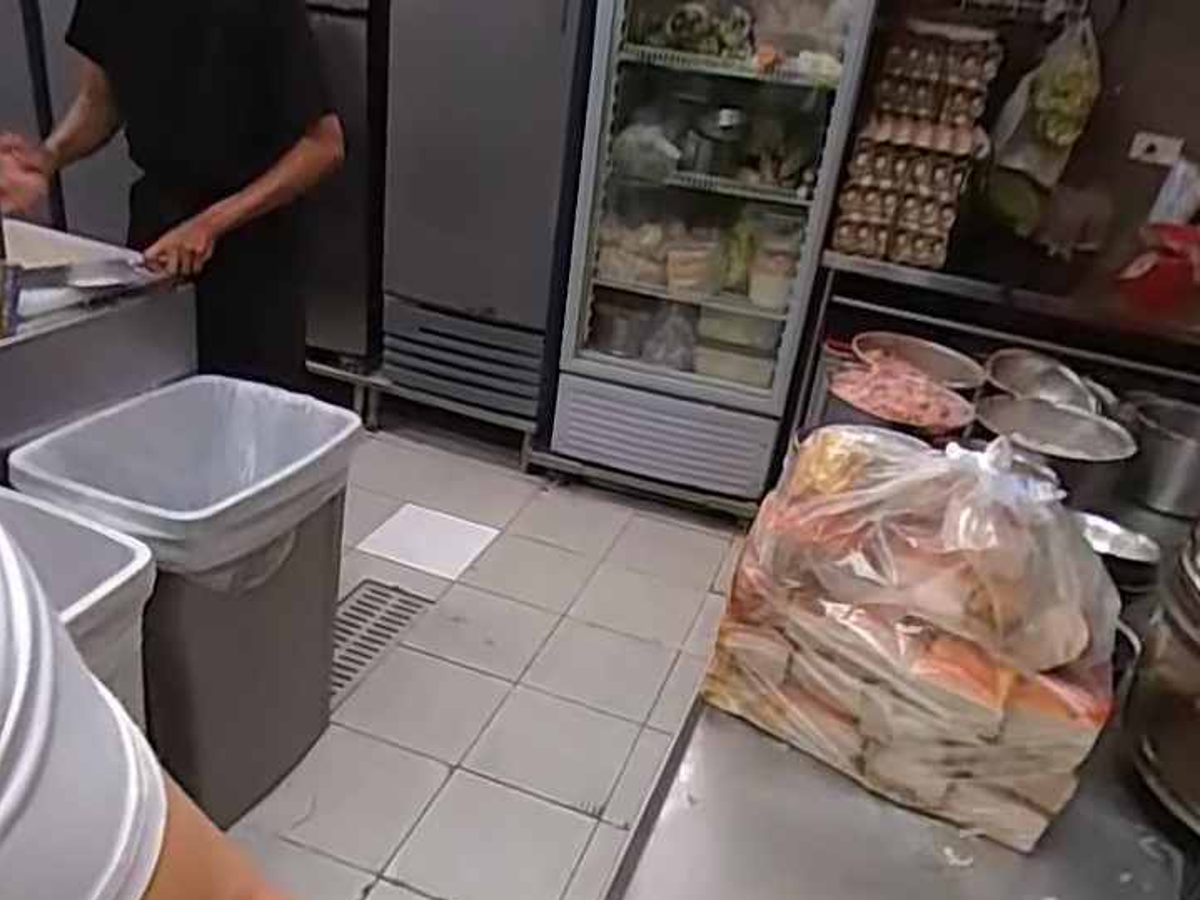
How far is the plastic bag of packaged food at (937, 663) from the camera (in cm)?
83.2
